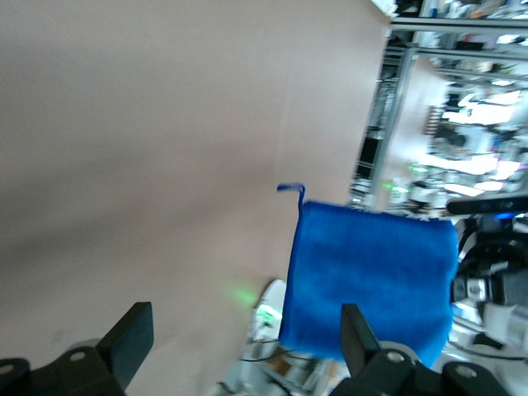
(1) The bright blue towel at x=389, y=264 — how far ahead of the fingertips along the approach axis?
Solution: The bright blue towel at x=389, y=264: 84 mm.
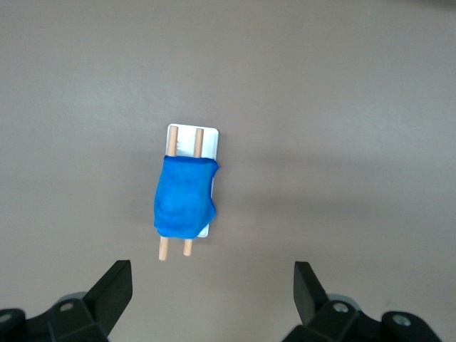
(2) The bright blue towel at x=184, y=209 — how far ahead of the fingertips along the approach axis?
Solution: The bright blue towel at x=184, y=209: 327 mm.
